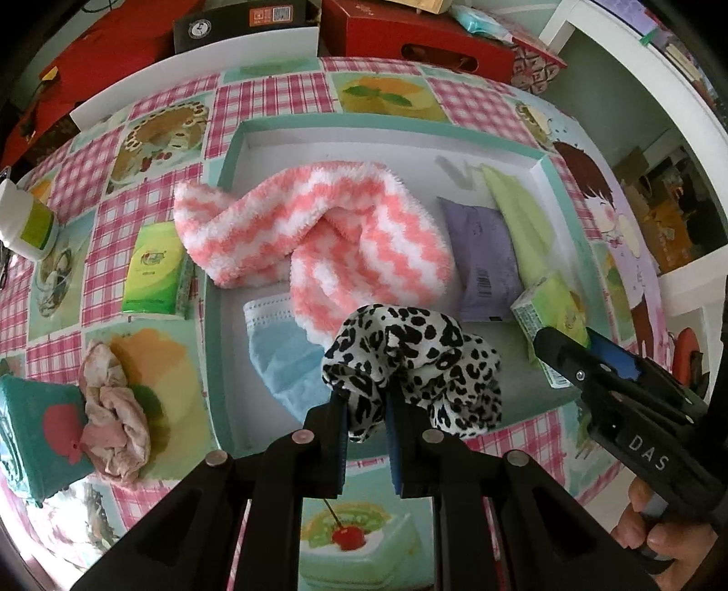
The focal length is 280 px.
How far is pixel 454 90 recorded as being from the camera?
253mm

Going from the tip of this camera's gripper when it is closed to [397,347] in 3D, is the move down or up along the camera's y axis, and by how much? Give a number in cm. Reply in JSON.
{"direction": "up", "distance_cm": 2.2}

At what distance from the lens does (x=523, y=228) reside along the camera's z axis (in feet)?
0.633

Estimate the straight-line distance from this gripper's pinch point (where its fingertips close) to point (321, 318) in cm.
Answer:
3.8

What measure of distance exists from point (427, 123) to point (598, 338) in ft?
0.699

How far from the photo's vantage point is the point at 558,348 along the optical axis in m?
0.120

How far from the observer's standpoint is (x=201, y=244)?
11.9cm

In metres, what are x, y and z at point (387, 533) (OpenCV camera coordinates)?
(0.016, 0.145, 0.141)

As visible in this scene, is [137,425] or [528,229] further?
[528,229]

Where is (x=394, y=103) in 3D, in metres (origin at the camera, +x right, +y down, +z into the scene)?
(0.033, -0.215, 0.228)

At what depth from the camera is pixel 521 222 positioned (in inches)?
7.63

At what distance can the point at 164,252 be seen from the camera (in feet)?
0.460

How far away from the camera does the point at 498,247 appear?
17.7 centimetres

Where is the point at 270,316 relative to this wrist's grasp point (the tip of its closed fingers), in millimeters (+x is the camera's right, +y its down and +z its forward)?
(-48, -33, 9)

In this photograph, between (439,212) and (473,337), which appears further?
(439,212)

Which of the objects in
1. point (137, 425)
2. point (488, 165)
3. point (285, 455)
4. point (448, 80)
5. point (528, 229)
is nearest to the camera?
point (285, 455)

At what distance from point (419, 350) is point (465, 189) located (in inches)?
6.77

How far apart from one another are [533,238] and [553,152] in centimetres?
19.6

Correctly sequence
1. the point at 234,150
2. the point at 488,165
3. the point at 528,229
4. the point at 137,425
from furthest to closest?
the point at 488,165, the point at 528,229, the point at 234,150, the point at 137,425

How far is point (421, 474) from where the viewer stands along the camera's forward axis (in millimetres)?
64

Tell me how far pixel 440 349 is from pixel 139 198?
0.851 feet

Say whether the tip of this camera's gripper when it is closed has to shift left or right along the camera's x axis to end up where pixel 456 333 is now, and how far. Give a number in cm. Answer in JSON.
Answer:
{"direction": "right", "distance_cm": 3.7}

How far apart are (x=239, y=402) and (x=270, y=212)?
4.18 inches

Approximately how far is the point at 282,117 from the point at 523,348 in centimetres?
25.2

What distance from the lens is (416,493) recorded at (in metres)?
0.062

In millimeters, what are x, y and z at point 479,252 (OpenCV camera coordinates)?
(78, -40, 172)
